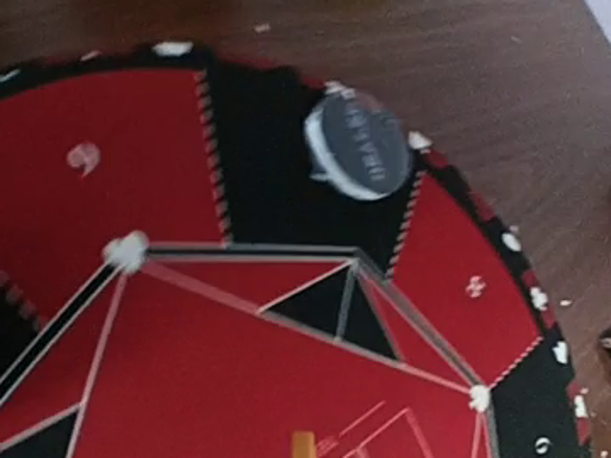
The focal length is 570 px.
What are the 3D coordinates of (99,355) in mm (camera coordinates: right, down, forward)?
(-77, 46, 200)

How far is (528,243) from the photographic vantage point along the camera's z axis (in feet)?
1.210

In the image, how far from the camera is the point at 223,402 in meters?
0.220

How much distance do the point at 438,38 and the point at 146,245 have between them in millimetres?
271

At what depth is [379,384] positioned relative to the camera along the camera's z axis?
10.39 inches

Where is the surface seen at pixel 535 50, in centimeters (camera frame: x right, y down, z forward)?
(20.6, -16.6, 47.5)

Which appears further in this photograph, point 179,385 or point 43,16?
point 43,16

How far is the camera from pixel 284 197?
26.9cm

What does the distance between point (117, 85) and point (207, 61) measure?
0.164 feet

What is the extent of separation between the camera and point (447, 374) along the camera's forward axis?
289 mm

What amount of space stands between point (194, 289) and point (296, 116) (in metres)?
0.109

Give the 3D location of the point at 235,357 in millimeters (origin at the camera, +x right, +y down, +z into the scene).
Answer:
(-29, 53, 230)

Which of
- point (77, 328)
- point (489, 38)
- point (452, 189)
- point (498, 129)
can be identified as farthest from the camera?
point (489, 38)

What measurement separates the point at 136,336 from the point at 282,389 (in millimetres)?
67

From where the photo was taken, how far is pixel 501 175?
37.7 cm

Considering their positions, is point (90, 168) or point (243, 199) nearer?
point (90, 168)

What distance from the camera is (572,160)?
1.461 feet

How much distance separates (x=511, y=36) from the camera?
457 mm

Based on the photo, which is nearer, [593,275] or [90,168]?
[90,168]

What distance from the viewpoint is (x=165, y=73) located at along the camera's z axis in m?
0.256

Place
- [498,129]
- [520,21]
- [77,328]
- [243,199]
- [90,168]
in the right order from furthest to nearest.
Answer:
[520,21]
[498,129]
[243,199]
[90,168]
[77,328]

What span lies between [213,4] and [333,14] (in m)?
0.083

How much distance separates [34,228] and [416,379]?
0.632 feet
